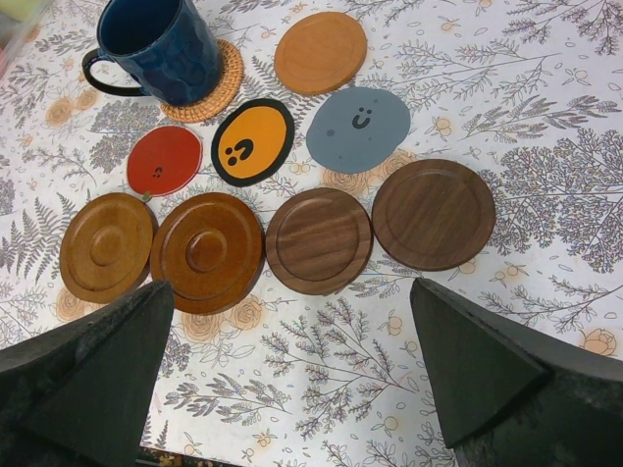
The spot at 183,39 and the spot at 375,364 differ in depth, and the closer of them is the spot at 375,364.
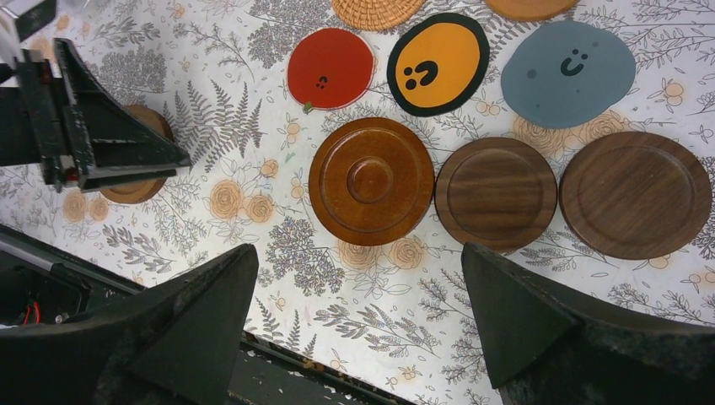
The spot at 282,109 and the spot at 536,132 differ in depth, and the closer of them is the spot at 536,132.
